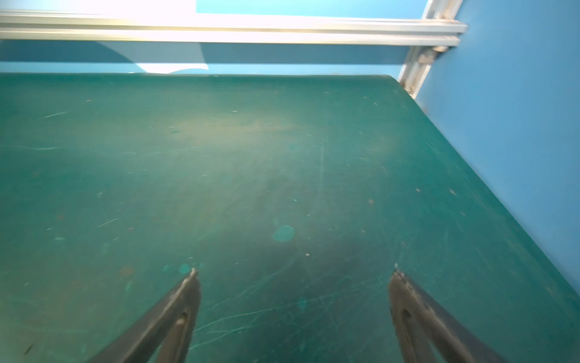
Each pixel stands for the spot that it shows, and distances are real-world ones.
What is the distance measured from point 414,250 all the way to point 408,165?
110mm

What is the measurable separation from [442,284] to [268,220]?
16.0 cm

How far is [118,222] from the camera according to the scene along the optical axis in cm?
19.2

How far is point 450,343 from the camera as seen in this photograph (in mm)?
61

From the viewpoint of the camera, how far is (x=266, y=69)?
1.343ft

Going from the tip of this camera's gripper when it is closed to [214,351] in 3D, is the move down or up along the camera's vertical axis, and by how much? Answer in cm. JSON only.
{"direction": "down", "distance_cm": 6.0}

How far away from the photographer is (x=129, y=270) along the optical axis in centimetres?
16.6

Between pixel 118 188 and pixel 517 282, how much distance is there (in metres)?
0.389

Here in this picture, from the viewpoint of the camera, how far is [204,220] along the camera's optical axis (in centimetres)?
19.8

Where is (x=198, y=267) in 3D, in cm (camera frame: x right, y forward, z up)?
(-7.7, 17.0, -7.3)

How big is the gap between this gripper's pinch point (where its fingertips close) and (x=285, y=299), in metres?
0.075

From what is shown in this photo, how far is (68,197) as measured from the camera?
8.07 inches

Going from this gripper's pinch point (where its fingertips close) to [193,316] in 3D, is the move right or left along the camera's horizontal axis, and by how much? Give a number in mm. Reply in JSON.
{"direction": "left", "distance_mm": 45}

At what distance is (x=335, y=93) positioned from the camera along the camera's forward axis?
37.6 centimetres

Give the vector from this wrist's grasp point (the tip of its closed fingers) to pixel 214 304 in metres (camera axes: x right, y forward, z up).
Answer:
(-0.058, 0.059, -0.041)

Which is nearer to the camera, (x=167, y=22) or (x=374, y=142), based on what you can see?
(x=374, y=142)

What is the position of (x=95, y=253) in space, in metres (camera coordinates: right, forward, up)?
(-0.165, 0.173, -0.063)

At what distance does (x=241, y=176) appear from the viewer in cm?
23.6

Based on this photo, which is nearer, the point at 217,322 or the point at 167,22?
the point at 217,322

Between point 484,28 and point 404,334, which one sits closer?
point 404,334

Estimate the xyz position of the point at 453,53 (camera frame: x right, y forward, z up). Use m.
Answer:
(0.285, 0.351, 0.195)

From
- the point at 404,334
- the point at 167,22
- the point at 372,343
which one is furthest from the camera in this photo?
the point at 167,22

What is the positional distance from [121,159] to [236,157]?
136 millimetres

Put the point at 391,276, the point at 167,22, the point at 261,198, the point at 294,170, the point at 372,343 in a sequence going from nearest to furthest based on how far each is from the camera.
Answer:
the point at 372,343
the point at 391,276
the point at 261,198
the point at 294,170
the point at 167,22

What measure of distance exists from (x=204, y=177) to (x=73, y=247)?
0.120 m

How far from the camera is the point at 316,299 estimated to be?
15.9 centimetres

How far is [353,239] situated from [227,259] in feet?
0.383
